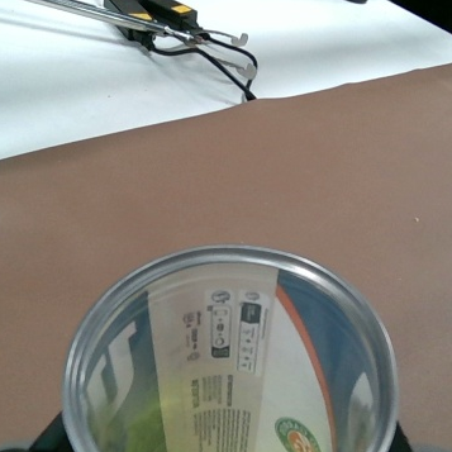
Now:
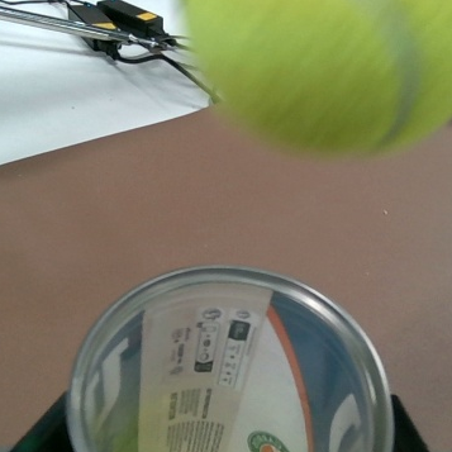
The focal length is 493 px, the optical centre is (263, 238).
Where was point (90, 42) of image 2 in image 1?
[125, 31]
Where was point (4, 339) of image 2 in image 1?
[47, 325]
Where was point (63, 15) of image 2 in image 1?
[99, 3]
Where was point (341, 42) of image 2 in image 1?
moved
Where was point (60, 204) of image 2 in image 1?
[99, 192]
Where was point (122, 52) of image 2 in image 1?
[156, 43]
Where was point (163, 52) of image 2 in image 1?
[198, 46]
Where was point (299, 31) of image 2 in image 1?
moved
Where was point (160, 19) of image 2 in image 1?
[194, 13]
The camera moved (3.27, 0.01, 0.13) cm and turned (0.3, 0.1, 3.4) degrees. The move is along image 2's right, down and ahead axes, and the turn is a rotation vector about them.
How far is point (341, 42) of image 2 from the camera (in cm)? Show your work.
Same point in image 1: it moved, so can't triangulate
Estimated depth ~ 12.1 cm
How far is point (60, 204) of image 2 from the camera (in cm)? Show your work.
Same point in image 1: (99, 192)
Lens distortion: small
Corrected for the turn = (99, 192) rotated by (-0.3, -0.1, -3.4) degrees = (96, 204)
Disparity in x = 96 - 60 = 36 px
Pixels from centre = 96 - 263 = -167 px
Depth = (focal length * move right - pixels from centre * move ahead) / disparity = (493 * 3.27 - (-167) * 0.13) / 36 = (1612.11 - (-21.71)) / 36 = 1633.82 / 36 = 45.4 cm
